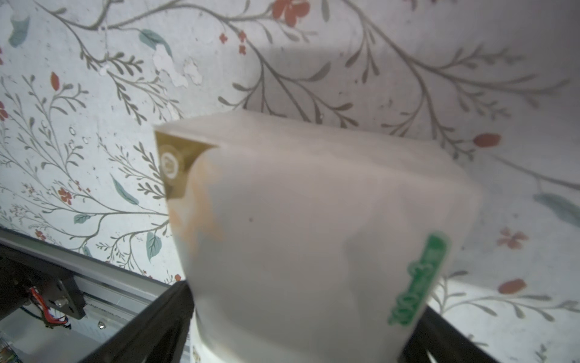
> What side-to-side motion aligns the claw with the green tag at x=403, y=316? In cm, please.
right by 3.5
